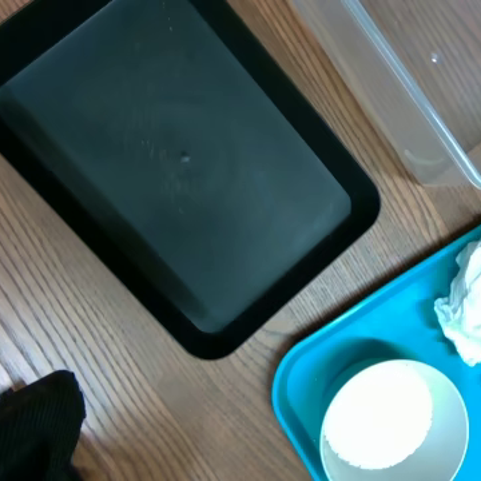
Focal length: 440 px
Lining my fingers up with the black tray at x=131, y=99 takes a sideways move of 12.3 cm left.
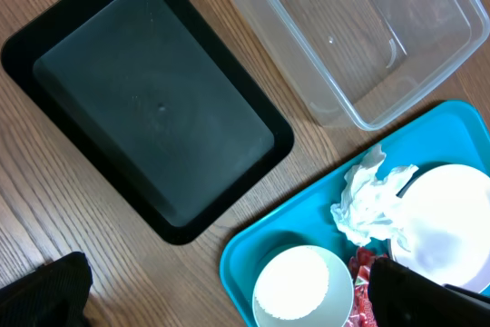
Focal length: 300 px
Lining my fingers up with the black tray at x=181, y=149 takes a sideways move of 5.8 cm left.
